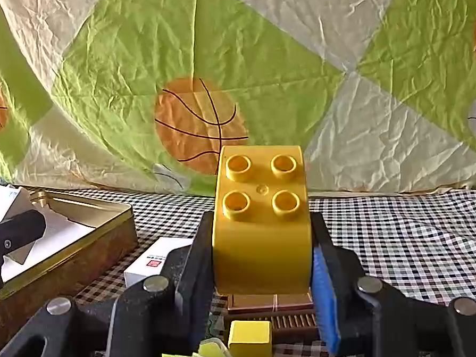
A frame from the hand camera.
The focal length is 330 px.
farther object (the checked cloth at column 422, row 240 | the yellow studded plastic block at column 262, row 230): The checked cloth
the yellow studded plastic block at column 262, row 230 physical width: 1.2 in
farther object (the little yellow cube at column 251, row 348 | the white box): The white box
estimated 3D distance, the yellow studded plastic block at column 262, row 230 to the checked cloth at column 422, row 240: 13.9 in
